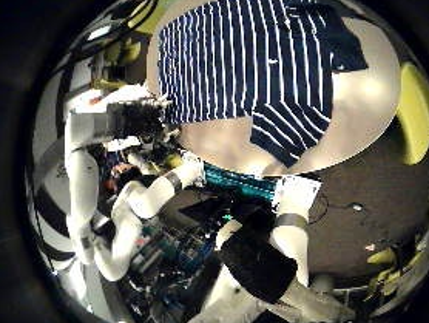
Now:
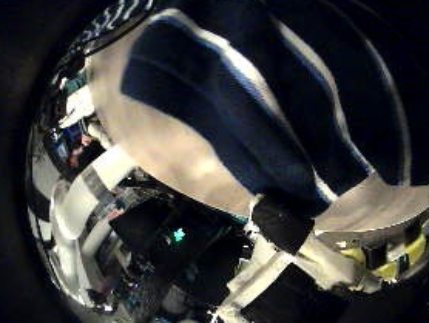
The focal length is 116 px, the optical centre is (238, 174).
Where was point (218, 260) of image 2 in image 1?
[258, 229]
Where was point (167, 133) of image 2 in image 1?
[246, 148]
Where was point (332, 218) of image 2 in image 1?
[300, 165]
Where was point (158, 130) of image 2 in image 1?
[242, 148]
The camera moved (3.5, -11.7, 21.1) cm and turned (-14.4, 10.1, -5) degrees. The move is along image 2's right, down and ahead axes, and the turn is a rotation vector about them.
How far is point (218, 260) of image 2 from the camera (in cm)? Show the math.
Match in image 1: (258, 229)
Lens distortion: too large to triangulate
Estimated depth ≈ 25.3 cm
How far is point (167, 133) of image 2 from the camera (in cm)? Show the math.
Match in image 1: (246, 148)
Lens distortion: too large to triangulate
Estimated depth ≈ 8.1 cm
